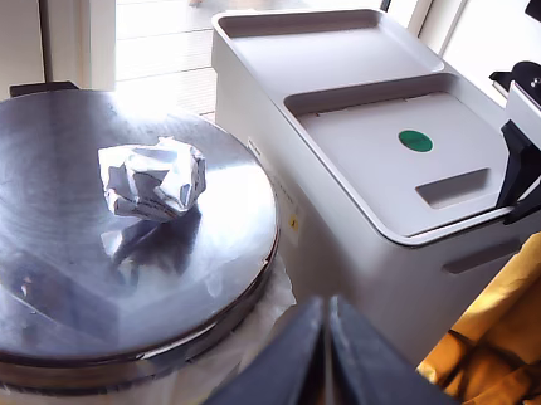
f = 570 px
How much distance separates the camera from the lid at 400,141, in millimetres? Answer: 575 millimetres.
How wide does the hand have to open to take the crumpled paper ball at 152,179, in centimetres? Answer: 7.7 centimetres.
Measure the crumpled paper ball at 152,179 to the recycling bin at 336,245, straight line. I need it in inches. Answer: 6.9 inches.
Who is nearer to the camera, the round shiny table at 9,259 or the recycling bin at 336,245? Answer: The round shiny table.
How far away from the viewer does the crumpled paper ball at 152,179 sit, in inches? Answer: 16.0 inches.
